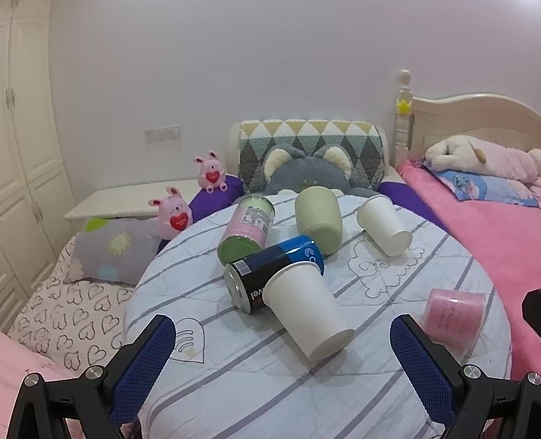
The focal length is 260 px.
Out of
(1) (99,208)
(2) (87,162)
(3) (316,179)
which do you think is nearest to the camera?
(3) (316,179)

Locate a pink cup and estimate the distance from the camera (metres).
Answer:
[454,317], 0.206 metres

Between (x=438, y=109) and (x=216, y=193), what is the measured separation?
3.844 feet

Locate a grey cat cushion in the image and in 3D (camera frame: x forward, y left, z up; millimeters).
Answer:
[308, 171], at (1007, -148, 189)

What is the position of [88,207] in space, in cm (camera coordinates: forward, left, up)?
(129.8, 110.3, 9.6)

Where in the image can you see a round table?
(270, 420)

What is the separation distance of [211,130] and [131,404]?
139.5 centimetres

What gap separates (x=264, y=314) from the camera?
0.963 ft

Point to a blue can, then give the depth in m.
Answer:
(272, 269), 0.287 m

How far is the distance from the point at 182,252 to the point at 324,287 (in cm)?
25.8

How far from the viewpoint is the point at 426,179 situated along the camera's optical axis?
1051mm

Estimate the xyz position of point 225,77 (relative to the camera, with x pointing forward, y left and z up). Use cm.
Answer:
(116.7, 23.2, 72.5)

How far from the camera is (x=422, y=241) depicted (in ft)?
1.320

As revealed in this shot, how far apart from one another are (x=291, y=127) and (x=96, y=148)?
1278mm

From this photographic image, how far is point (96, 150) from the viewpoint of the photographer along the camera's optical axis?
1414 mm

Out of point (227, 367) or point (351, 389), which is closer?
point (351, 389)

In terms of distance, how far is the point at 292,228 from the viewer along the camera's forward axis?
462mm

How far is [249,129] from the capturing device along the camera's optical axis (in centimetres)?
118.1

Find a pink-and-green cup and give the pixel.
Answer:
[247, 228]

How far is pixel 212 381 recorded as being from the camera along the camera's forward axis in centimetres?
21.4

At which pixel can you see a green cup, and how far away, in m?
[319, 220], 0.377 m

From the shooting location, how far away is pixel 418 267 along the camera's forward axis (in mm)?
347

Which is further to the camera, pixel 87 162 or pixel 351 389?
pixel 87 162
